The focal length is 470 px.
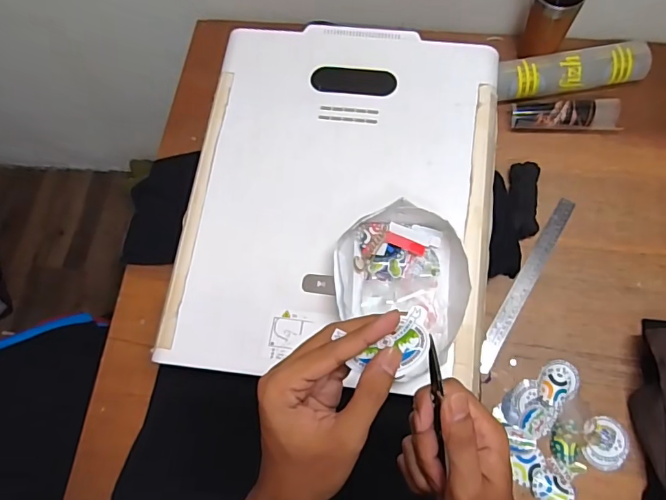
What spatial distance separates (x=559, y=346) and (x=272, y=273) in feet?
1.481

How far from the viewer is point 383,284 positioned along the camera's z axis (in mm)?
567

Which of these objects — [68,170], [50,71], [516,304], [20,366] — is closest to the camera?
[516,304]

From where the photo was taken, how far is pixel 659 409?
608 mm

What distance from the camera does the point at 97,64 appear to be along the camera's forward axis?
5.586 ft

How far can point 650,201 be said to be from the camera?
2.466 ft

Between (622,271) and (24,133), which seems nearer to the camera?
(622,271)

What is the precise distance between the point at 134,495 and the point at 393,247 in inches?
20.06

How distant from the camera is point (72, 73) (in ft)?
5.536

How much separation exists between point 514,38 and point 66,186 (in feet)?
5.389

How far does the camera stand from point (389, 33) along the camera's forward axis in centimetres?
70.2

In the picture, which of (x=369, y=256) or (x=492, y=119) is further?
(x=492, y=119)

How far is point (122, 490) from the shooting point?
0.678 metres

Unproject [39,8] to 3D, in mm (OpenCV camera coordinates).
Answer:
(-893, -739, 1543)

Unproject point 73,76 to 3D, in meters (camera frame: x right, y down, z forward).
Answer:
(-0.876, -0.588, 1.693)

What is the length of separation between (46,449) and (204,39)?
36.28 inches

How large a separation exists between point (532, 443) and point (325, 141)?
52.4 cm

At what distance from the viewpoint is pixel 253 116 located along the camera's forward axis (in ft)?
2.229

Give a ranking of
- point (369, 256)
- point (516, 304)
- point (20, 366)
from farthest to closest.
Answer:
point (20, 366)
point (516, 304)
point (369, 256)

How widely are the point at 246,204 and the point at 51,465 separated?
32.46 inches

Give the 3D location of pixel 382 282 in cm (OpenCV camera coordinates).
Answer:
(6.2, 4.0, 56.9)

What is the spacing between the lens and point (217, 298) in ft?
1.977

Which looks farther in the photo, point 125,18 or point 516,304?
point 125,18
